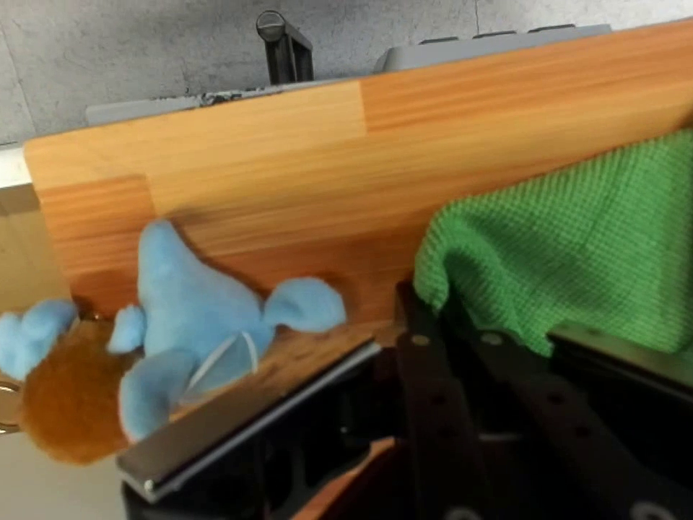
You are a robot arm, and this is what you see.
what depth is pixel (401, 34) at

Estimated at 678 mm.

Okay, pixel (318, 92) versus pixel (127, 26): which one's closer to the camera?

Pretty sure it's pixel (318, 92).

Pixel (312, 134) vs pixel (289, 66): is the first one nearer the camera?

Yep.

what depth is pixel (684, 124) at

Depth: 161 mm.

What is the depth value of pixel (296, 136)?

The camera is 167 mm from pixel (296, 136).

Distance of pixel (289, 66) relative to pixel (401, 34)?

Roughly 412 mm in a straight line.

